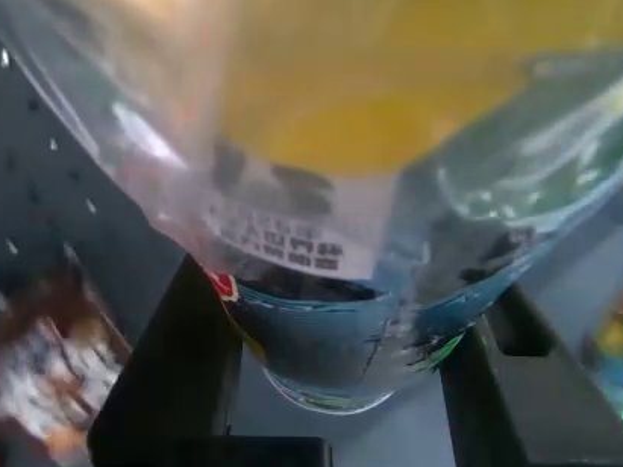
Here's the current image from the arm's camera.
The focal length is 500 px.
### Range to pixel (76, 257)?
[A] 10 centimeters
[B] 21 centimeters
[C] 15 centimeters
[D] 7 centimeters
B

### Range to pixel (29, 264)?
[A] 9 centimeters
[B] 19 centimeters
B

### Range to pixel (62, 147)?
[A] 18 centimeters
[B] 37 centimeters
A

### Range to pixel (58, 364)?
[A] 40 centimeters
[B] 14 centimeters
[C] 23 centimeters
C

### Range to pixel (68, 329)?
[A] 45 centimeters
[B] 11 centimeters
[C] 23 centimeters
C

